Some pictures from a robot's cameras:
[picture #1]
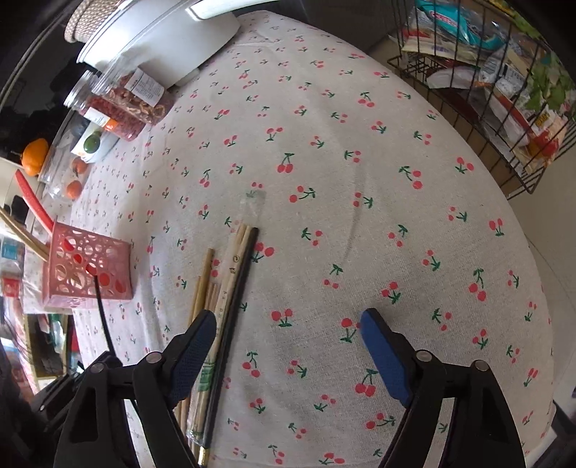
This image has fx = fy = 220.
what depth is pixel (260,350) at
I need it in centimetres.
13.5
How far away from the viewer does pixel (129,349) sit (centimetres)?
18.2
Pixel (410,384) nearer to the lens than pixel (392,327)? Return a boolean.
True
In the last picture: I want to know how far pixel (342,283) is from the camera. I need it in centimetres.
12.5
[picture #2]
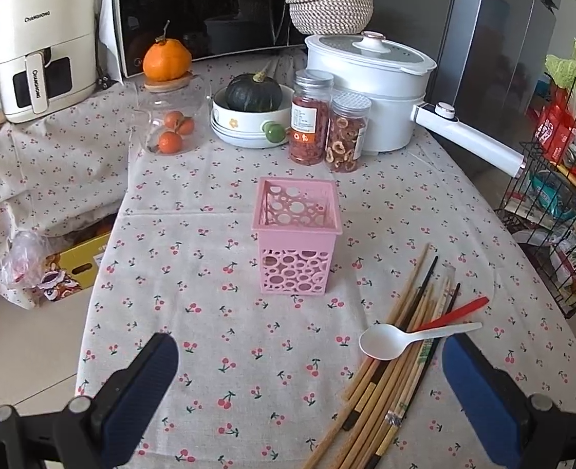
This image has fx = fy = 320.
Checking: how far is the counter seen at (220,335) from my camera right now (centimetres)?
29.7
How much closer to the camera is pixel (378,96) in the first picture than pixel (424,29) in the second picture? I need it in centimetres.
45.1
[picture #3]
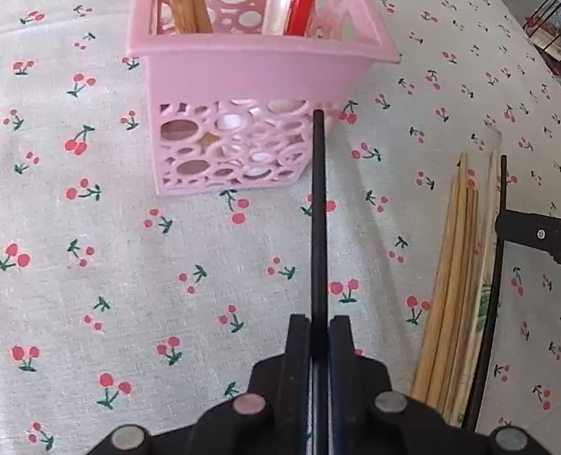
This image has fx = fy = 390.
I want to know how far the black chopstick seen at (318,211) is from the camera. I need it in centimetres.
13.9
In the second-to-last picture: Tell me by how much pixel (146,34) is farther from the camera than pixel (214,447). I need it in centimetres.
24.4
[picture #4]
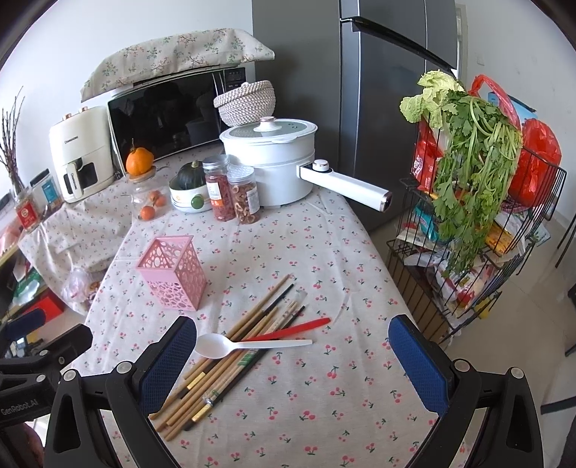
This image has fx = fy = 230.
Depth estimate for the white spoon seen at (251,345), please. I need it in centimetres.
27.1
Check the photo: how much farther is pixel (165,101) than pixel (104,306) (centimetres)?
19.9
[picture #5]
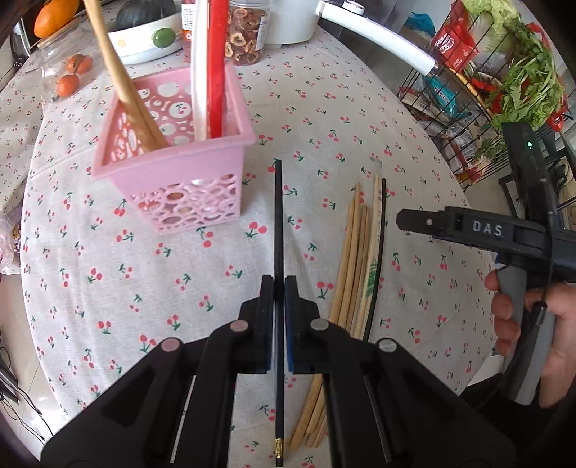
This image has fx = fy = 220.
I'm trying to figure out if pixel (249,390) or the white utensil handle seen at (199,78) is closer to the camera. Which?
white utensil handle seen at (199,78)
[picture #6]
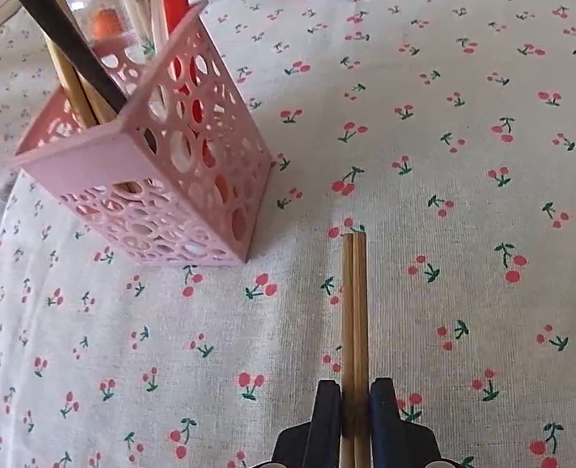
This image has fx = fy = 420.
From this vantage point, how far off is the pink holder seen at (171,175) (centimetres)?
14.6
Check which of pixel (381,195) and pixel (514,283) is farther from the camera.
pixel (381,195)
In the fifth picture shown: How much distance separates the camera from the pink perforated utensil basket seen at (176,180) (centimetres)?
10.3
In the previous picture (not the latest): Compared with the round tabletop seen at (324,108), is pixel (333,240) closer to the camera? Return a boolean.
True
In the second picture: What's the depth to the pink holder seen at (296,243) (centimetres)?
27.9
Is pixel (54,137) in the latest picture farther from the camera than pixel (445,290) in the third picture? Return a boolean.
False
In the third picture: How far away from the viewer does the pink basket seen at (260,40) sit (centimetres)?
9.3
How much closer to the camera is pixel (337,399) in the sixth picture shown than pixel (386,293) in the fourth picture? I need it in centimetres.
23.8
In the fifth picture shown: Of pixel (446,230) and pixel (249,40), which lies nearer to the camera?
pixel (446,230)
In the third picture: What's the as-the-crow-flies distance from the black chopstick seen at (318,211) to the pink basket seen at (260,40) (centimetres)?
6.6
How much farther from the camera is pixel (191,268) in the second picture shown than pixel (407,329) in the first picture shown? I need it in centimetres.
24.9
